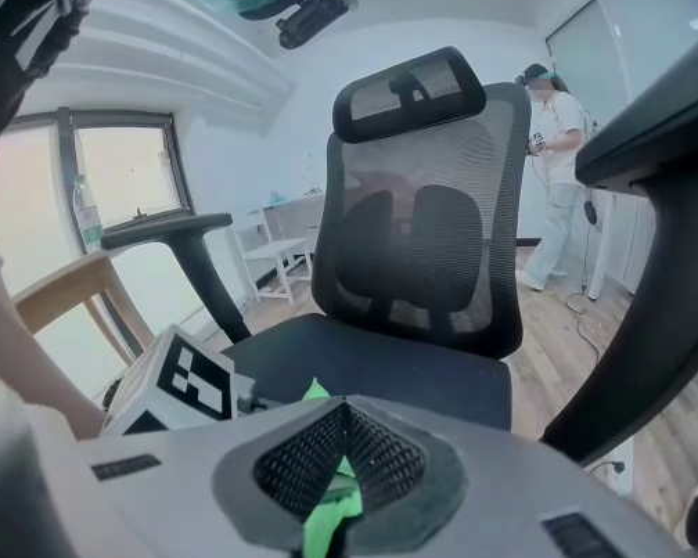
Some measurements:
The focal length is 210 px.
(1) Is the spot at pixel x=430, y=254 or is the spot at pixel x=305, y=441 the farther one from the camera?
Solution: The spot at pixel x=430, y=254 is more distant.
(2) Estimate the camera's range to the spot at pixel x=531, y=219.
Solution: About 1841 millimeters.
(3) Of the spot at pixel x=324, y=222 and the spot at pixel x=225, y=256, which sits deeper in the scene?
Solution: The spot at pixel x=225, y=256, by depth.
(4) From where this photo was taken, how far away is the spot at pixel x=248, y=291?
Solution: 1855 millimeters from the camera.
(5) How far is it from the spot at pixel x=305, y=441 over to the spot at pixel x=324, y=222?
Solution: Straight line: 528 millimeters.
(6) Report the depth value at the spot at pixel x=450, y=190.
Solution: About 357 millimeters.
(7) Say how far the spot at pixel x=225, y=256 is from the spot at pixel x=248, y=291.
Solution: Approximately 398 millimeters.
